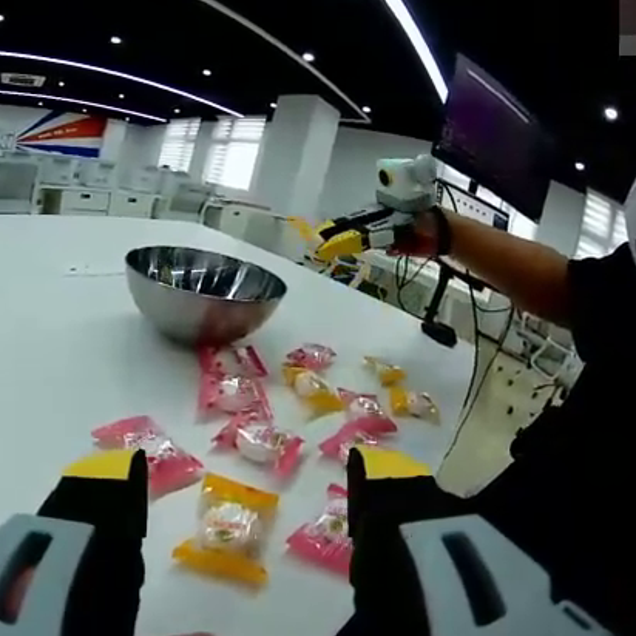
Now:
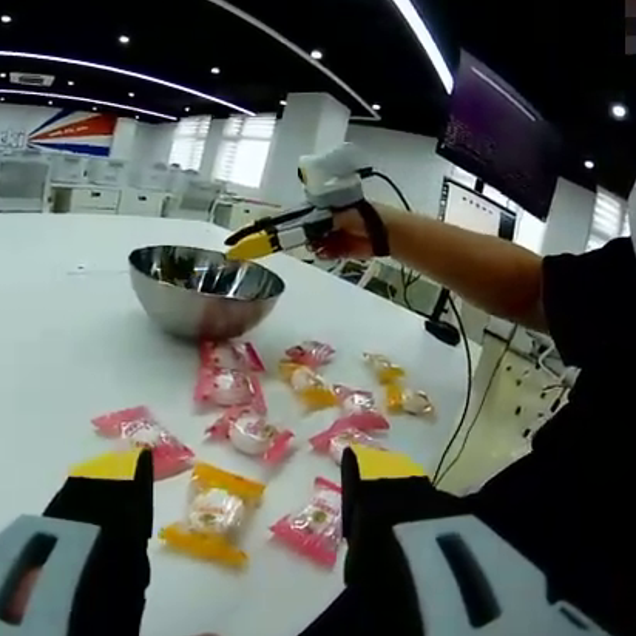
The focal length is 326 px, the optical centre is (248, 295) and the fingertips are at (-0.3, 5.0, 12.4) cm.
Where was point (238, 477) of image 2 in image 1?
[249, 488]
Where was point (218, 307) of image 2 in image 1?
[220, 310]
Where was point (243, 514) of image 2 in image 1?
[259, 528]
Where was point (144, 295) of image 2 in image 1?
[141, 297]
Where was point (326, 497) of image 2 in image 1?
[341, 505]
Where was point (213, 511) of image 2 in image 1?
[229, 526]
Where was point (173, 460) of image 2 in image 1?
[181, 472]
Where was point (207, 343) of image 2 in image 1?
[208, 347]
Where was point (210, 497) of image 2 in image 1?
[223, 511]
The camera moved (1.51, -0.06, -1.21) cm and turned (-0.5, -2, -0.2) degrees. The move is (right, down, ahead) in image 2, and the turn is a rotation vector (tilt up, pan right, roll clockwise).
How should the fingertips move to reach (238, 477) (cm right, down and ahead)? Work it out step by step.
In image 1: (249, 488)
Lens distortion: too large to triangulate
Depth ≈ 20.4 cm
Right of the camera ≈ -0.7 cm
Down from the camera ≈ 12.8 cm
Offset = (right, down, depth) - fingertips = (-0.7, 12.8, 20.4) - (-0.3, 5.0, 12.4) = (-0.4, 7.8, 8.0) cm
Would closing now pinch that exact spot? no
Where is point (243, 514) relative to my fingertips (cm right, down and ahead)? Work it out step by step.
In image 1: (259, 528)
Lens distortion: too large to triangulate
Depth ≈ 17.4 cm
Right of the camera ≈ -0.3 cm
Down from the camera ≈ 14.0 cm
Offset = (right, down, depth) - fingertips = (-0.3, 14.0, 17.4) - (-0.3, 5.0, 12.4) = (0.0, 9.0, 5.0) cm
Would closing now pinch that exact spot? no
